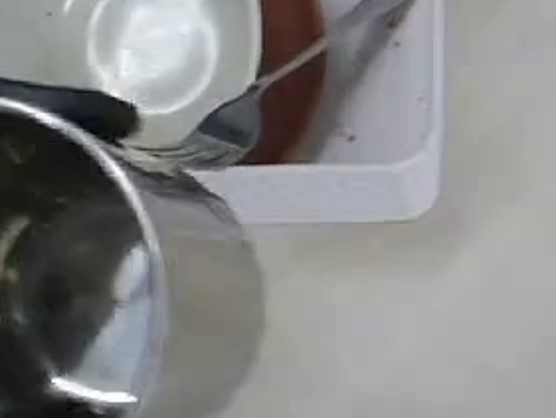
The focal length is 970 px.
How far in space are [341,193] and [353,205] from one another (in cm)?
1.2

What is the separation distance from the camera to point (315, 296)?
0.43 metres

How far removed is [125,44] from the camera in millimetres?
457

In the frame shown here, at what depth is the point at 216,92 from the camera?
42.0 cm

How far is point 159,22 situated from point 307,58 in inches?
3.02

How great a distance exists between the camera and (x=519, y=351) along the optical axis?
407 mm

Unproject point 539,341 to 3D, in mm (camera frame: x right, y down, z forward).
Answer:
(110, 56, 406)

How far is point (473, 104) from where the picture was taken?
0.45m

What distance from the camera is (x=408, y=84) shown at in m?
0.45

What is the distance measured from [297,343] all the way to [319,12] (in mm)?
146

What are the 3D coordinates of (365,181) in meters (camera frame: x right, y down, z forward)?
(0.033, -0.011, 0.371)

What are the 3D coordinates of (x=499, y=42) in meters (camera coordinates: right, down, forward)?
(0.103, -0.077, 0.453)

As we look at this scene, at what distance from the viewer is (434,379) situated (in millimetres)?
411

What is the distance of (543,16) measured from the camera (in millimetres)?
452

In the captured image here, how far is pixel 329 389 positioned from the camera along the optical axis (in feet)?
1.38
